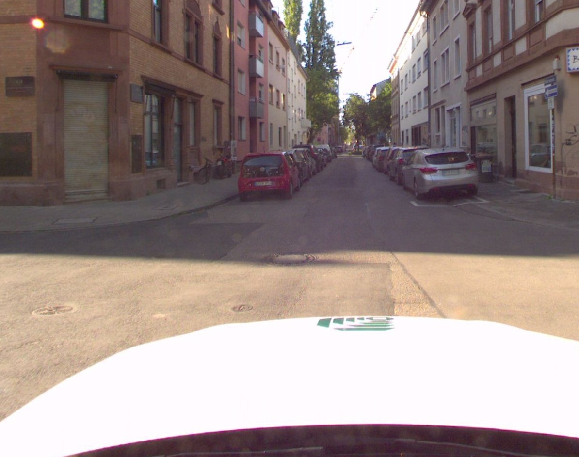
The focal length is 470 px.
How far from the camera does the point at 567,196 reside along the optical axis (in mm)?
11320

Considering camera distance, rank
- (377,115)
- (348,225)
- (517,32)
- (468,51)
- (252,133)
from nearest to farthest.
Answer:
(348,225), (517,32), (468,51), (252,133), (377,115)

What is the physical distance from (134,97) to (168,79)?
2.84m

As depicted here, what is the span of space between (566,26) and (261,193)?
962 cm

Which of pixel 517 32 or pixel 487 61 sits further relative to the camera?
pixel 487 61

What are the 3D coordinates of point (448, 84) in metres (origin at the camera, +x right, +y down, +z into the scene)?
(9.01, -7.90, 24.68)

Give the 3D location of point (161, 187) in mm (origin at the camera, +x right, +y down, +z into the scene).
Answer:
(-4211, -1460, 16512)

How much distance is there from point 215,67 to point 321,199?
11756 millimetres

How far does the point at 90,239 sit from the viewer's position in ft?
29.2

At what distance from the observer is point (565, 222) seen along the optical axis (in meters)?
9.00

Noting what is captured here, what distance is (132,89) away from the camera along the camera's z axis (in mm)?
13817

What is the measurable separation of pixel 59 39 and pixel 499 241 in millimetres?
11736

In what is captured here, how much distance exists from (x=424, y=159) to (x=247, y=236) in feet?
23.3

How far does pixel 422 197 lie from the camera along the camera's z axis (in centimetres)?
1371

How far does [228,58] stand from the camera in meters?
24.1

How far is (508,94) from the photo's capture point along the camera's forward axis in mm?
15132

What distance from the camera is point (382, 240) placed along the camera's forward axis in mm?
7637

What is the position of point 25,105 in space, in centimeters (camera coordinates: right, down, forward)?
(-662, -316, 1255)

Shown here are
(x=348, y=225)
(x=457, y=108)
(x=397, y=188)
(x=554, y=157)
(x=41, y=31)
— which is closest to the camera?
(x=348, y=225)

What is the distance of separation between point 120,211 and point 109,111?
10.3 feet

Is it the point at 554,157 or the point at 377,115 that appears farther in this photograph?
the point at 377,115

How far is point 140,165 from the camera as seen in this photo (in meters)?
14.4

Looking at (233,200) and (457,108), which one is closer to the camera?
(233,200)
